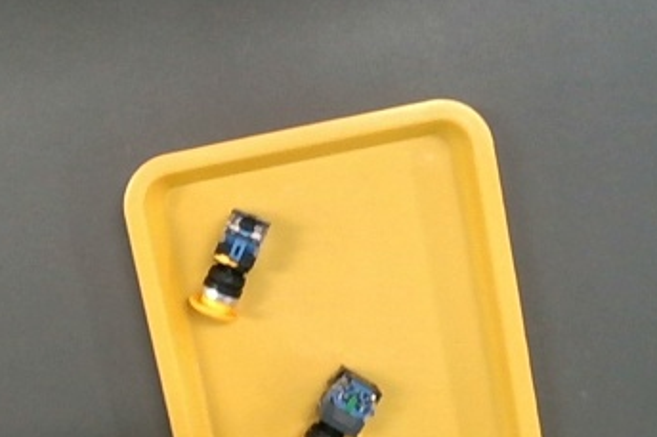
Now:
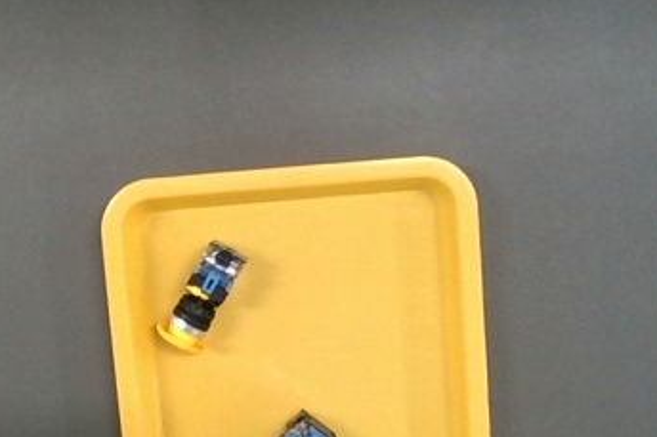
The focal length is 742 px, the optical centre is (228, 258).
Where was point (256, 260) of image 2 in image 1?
[280, 223]
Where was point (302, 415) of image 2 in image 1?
[342, 370]
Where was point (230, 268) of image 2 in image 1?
[255, 233]
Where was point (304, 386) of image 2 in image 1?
[341, 342]
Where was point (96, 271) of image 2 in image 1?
[123, 253]
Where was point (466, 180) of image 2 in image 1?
[479, 118]
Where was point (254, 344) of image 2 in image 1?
[287, 306]
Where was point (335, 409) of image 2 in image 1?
[374, 361]
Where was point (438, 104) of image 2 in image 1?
[442, 46]
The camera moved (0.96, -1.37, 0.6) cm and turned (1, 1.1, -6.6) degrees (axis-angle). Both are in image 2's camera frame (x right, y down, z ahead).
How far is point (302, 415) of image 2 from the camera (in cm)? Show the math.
In image 1: (342, 370)
Lens distortion: small
Corrected for the turn = (342, 370) rotated by (-1, -1.1, 6.6) degrees = (313, 395)
Parallax in y = 395 - 415 = -20 px
Pixels from centre = 395 - 258 = 137 px
Depth = (focal length * move down - pixels from centre * move ahead) / parallax = (742 * (-1.37) - 137 * 0.6) / (-20) = (-1016.54 - 82.2) / (-20) = -1098.74 / (-20) = 54.9 cm
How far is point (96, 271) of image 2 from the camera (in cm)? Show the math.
In image 1: (123, 253)
Lens distortion: small
Corrected for the turn = (123, 253) rotated by (-1, -1.1, 6.6) degrees = (109, 253)
Parallax in y = 253 - 271 = -18 px
Pixels from centre = 253 - 258 = -5 px
Depth = (focal length * move down - pixels from centre * move ahead) / parallax = (742 * (-1.37) - (-5) * 0.6) / (-18) = (-1016.54 - (-3)) / (-18) = -1013.54 / (-18) = 56.3 cm
